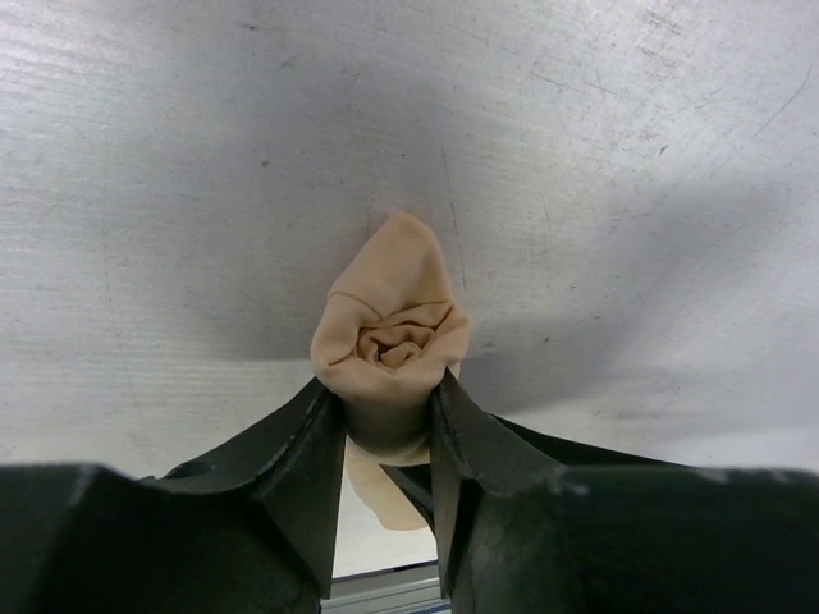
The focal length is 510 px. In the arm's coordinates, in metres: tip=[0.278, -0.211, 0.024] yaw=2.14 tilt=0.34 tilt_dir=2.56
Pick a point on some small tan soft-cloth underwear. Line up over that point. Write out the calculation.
Small tan soft-cloth underwear: pixel (393, 329)
Spot straight below the gripper: (390, 370)
Gap right in the image: about 0.000 m
Gap up in the image: about 0.020 m
Image right, in the arm's axes = (cos(yaw), sin(yaw)) = (cos(2.14), sin(2.14)) = (-0.539, 0.842)
Image up, in the arm's axes = (-sin(yaw), cos(yaw)) = (-0.842, -0.539)
Move = gap right * image right + gap up * image up = 0.000 * (-0.539, 0.842) + 0.020 * (-0.842, -0.539) = (-0.017, -0.011) m
Goal = tip + move = (0.278, -0.211) + (-0.017, -0.011) = (0.261, -0.222) m
Distance to move = sqrt((-0.017)^2 + (-0.011)^2) = 0.02025 m
Already lined up (within 0.02 m)? 0.02025 >= 0.02, so no
